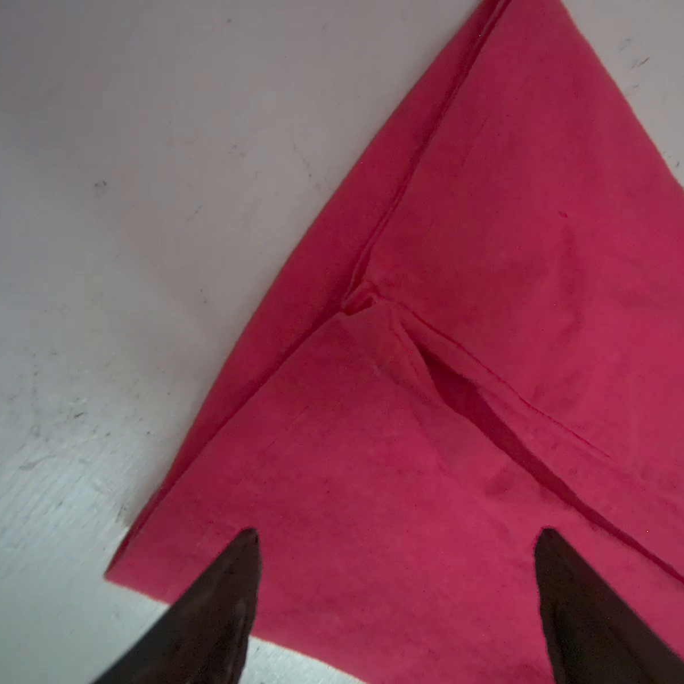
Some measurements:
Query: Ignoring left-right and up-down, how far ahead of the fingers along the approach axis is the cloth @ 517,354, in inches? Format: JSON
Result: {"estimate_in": 2.9}
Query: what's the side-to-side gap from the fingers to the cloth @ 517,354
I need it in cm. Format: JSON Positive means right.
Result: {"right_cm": 5.1}
